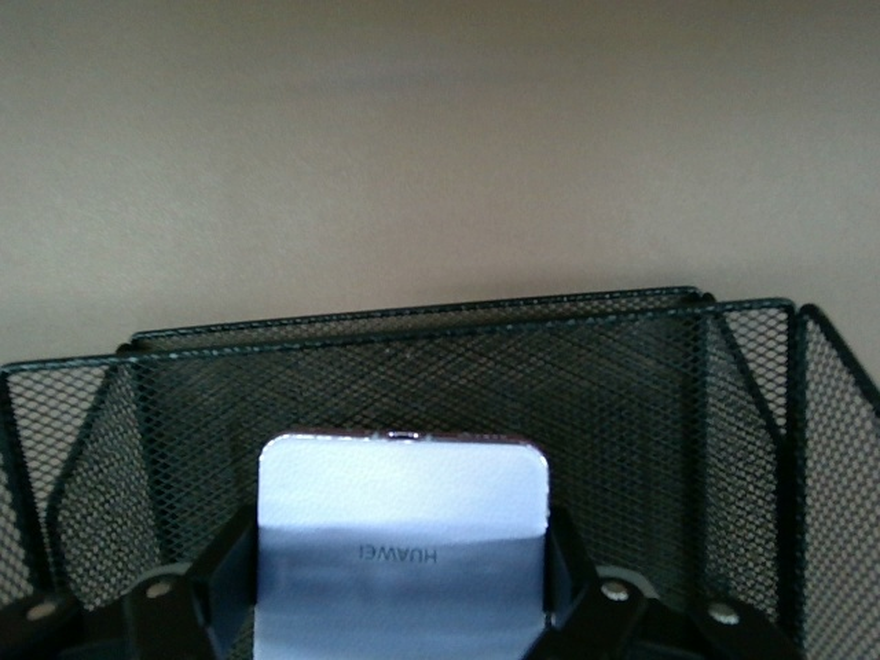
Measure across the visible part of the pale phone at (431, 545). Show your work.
Actual size ≈ 7.2 cm
Edge pixels: (259, 545), (543, 545)
Apparent size = 543 - 259 = 284 px
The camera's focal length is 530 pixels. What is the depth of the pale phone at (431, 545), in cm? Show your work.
Distance = focal length · actual size / apparent size = 530 · 7.2 / 284 = 13.4 cm
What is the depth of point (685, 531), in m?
0.23
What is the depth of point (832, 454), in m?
0.15
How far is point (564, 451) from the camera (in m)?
0.23
